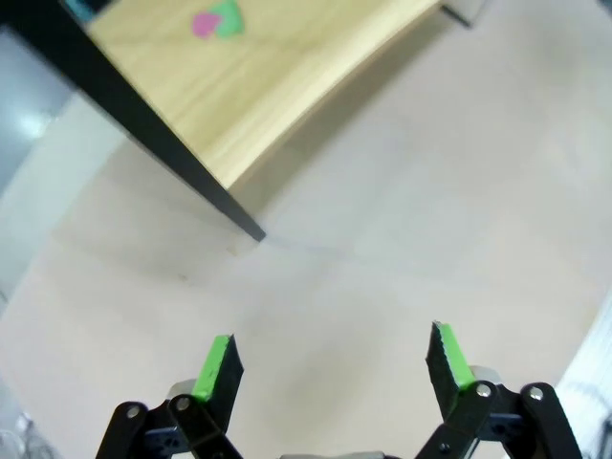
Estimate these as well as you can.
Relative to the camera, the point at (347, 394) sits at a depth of 33 centimeters.
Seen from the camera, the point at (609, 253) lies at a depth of 35 centimeters.
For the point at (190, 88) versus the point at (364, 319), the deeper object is the point at (364, 319).
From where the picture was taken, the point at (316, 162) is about 36 centimeters away.
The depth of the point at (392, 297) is 34 centimeters.
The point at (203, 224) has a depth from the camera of 35 centimeters.
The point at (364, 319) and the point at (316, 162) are 17 centimeters apart.
